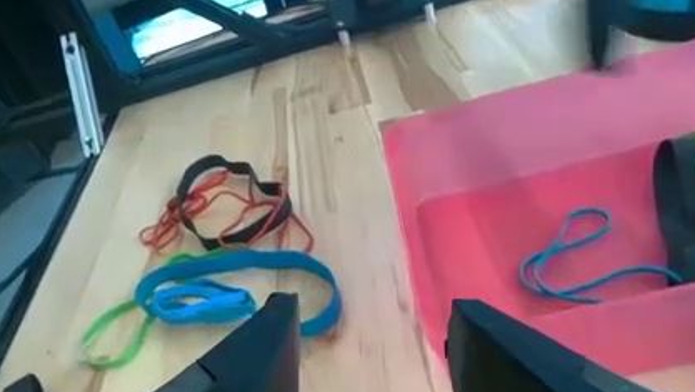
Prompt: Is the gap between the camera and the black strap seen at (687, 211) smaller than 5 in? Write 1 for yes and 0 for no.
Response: 0

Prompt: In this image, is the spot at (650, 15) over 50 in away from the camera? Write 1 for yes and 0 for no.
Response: 0

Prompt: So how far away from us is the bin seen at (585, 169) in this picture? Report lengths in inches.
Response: About 15 in from the camera.

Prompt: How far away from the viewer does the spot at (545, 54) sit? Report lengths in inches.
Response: It's roughly 21 in from the lens.

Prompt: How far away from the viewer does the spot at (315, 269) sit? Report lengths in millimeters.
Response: It's roughly 371 mm from the lens.

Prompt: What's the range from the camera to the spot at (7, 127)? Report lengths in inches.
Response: Roughly 28 in.

